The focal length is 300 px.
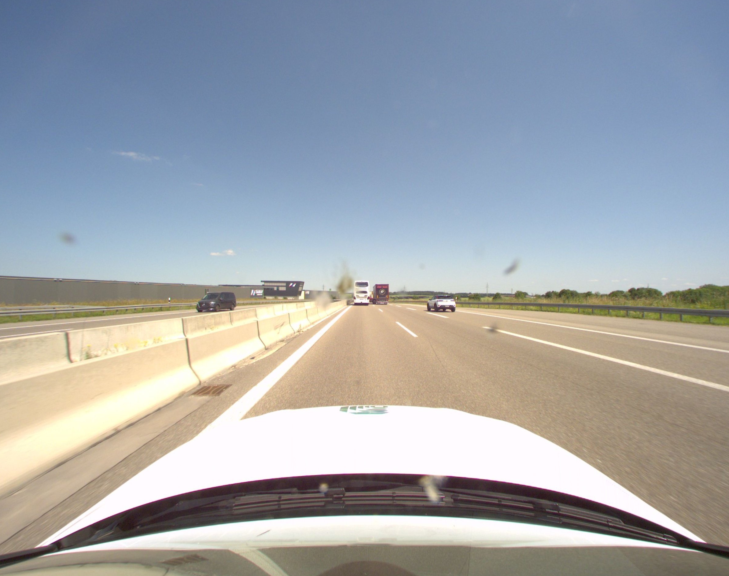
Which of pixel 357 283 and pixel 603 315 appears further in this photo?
pixel 357 283

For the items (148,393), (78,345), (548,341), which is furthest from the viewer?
(548,341)

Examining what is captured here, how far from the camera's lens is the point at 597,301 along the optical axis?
968 inches

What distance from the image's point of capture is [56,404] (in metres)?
2.83

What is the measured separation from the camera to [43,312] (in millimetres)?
19586

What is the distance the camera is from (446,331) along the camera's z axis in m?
12.1

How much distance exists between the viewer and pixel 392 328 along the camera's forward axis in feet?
44.0

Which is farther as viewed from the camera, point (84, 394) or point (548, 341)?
point (548, 341)

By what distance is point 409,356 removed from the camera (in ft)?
24.0

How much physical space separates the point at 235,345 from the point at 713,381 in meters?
9.15

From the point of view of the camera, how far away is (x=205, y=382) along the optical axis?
16.9 ft

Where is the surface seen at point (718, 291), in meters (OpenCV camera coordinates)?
(22.49, 0.26, 19.24)

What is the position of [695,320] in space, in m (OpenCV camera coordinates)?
(17.16, 1.66, 15.68)

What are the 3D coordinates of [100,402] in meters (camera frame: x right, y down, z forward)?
(-2.99, 1.28, 3.29)

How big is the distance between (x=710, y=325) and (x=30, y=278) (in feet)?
302

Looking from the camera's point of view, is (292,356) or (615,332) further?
(615,332)

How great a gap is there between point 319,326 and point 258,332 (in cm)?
641

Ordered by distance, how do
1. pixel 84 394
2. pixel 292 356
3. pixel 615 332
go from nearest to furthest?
pixel 84 394 → pixel 292 356 → pixel 615 332

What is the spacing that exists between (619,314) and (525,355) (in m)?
17.2

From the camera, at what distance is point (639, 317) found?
17.6m

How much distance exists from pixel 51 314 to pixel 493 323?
28.7 m

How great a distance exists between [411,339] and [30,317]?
2806 cm

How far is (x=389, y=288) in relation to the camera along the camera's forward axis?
56635 millimetres
